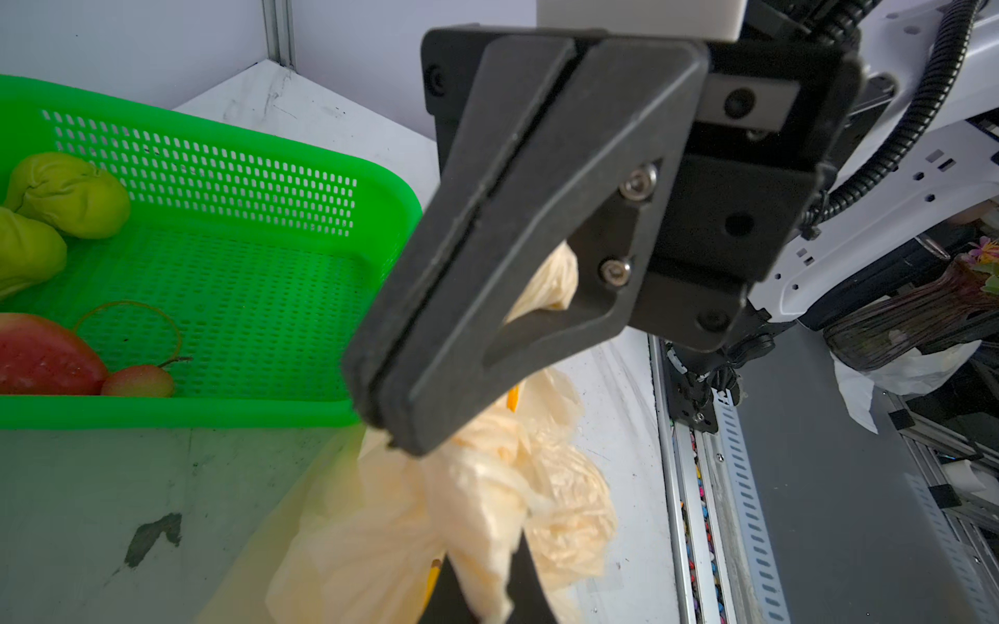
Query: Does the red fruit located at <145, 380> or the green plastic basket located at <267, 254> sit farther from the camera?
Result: The green plastic basket
